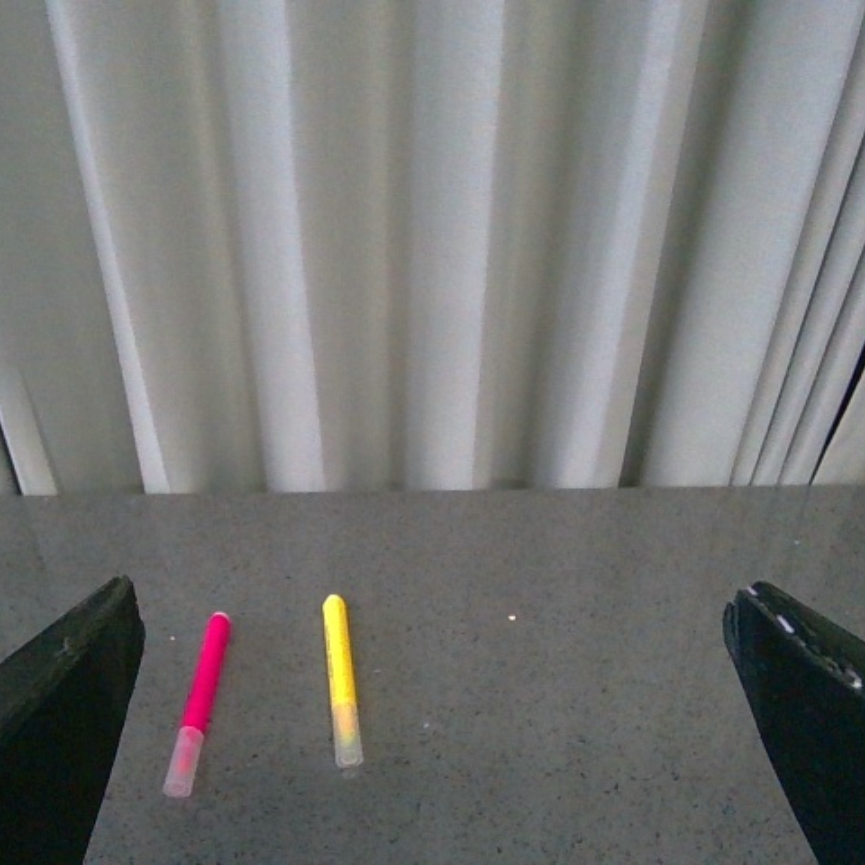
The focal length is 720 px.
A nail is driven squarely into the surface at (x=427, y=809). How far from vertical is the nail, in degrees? 0
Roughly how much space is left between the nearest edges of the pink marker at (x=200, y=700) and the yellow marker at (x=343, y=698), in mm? 65
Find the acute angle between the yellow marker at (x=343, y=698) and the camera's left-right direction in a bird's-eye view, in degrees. 80
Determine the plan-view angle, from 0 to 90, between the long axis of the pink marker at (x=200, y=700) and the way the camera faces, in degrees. 4
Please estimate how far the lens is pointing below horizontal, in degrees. 27
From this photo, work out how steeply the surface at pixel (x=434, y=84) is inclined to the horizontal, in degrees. 87
